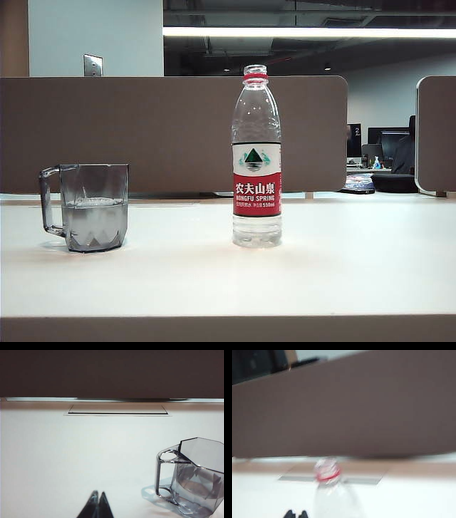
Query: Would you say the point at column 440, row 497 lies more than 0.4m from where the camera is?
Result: yes
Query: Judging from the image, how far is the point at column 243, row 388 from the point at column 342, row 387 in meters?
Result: about 0.460m
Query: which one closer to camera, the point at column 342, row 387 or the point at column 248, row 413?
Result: the point at column 342, row 387
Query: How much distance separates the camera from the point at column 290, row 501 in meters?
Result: about 0.776m
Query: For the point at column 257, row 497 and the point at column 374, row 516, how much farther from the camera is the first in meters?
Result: about 0.234m
